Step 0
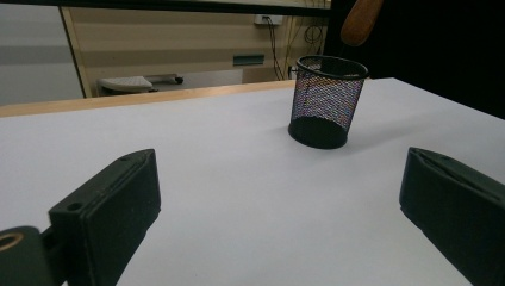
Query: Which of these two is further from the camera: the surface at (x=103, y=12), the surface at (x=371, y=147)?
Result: The surface at (x=103, y=12)
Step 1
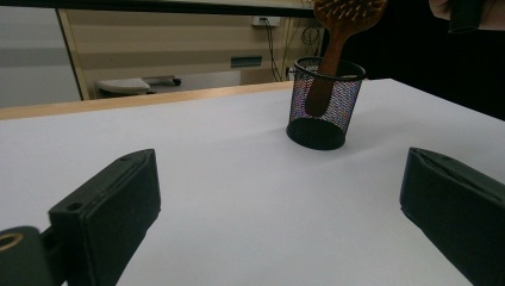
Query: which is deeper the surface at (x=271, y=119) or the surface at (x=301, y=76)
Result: The surface at (x=271, y=119)
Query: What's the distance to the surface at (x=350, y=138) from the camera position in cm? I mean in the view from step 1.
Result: 36.8 centimeters
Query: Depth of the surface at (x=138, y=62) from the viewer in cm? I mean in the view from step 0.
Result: 132.0 centimeters
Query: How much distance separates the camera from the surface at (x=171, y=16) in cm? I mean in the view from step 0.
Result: 127.1 centimeters
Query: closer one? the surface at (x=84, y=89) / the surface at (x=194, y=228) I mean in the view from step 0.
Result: The surface at (x=194, y=228)
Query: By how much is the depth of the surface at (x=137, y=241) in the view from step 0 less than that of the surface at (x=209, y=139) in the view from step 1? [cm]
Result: 25.6 centimeters
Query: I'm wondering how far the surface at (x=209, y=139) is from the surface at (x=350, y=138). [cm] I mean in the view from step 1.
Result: 19.9 centimeters
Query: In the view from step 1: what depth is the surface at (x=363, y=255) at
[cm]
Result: 20.4 centimeters
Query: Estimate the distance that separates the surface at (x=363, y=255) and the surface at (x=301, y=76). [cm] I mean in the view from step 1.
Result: 19.8 centimeters
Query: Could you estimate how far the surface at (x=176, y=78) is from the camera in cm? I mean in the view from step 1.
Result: 215.0 centimeters
